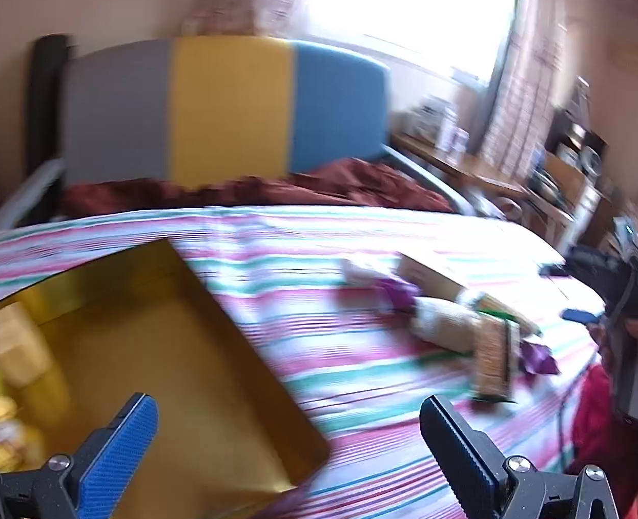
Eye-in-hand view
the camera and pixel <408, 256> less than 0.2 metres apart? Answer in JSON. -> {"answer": false}
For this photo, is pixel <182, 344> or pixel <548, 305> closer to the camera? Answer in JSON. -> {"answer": "pixel <182, 344>"}
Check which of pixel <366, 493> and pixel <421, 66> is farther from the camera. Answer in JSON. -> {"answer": "pixel <421, 66>"}
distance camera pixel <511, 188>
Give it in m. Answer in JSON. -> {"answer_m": 1.153}
